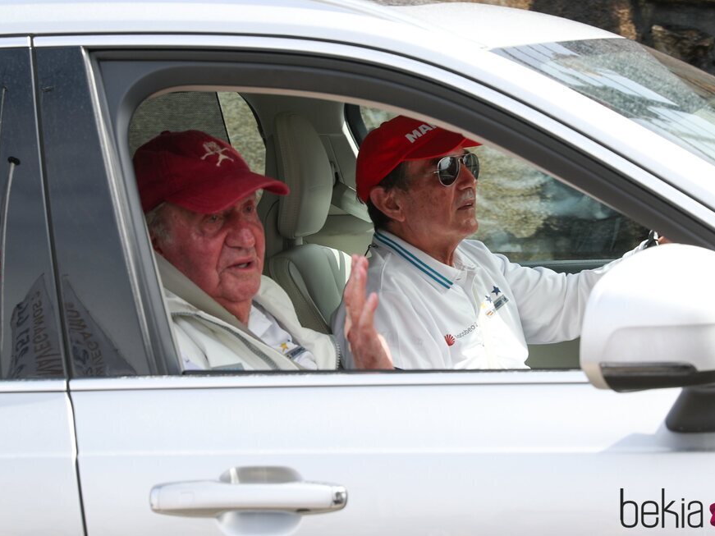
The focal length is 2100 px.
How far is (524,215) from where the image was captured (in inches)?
355

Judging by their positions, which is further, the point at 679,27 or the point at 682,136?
the point at 679,27

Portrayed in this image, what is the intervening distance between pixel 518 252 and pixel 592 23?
2.38m

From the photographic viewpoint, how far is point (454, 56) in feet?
10.7

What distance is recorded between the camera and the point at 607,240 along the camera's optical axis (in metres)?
6.91

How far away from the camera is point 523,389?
3.18 metres

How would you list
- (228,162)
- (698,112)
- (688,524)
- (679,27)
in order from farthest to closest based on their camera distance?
1. (679,27)
2. (228,162)
3. (698,112)
4. (688,524)

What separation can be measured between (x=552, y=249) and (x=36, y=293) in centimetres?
460

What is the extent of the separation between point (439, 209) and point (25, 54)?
6.89 feet

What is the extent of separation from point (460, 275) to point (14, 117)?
2208 mm

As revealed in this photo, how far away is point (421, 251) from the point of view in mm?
5281

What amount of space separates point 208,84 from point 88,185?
0.29m

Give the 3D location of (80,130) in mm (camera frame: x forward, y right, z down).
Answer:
(3251, -428, -212)

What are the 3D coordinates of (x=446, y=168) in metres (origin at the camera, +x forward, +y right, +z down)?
(5.18, 0.22, -0.24)

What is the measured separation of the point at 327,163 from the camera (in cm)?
600

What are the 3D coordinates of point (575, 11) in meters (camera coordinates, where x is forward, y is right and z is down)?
(10.27, 1.06, -1.26)

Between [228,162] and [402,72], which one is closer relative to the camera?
[402,72]

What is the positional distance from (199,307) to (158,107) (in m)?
0.90

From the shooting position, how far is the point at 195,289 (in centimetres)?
436

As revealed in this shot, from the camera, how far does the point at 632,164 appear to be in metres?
3.13

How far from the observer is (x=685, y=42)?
10.2 m

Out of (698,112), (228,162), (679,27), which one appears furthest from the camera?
(679,27)

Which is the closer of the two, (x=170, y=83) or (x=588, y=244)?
(x=170, y=83)
